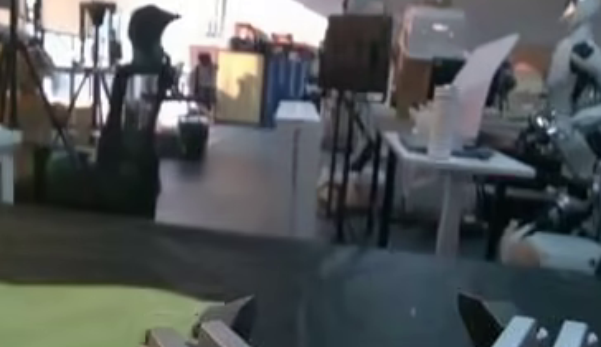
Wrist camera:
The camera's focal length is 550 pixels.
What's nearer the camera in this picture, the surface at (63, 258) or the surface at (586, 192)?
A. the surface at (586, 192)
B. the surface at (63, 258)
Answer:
B
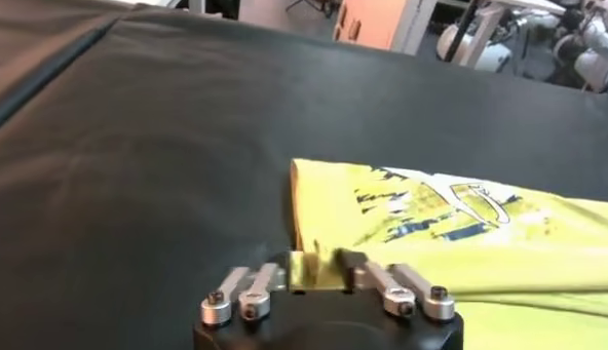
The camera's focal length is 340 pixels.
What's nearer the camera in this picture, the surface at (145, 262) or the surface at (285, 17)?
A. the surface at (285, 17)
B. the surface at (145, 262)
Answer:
B
